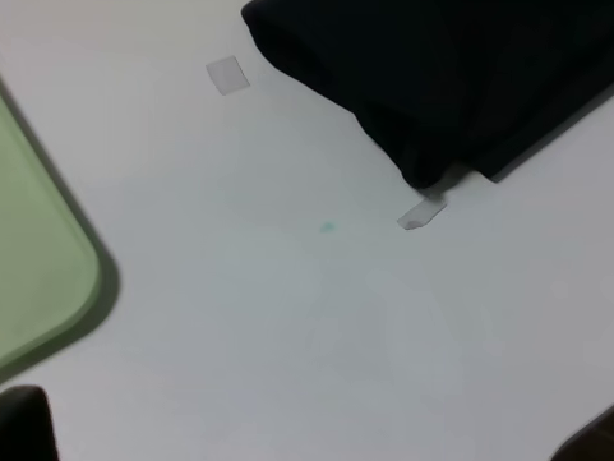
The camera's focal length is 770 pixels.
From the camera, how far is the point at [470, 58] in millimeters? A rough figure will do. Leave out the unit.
434

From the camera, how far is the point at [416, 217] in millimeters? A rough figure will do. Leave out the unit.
422

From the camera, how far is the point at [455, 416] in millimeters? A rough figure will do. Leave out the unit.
365

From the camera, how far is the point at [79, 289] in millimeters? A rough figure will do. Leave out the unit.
412

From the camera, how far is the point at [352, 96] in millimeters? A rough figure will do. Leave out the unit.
433

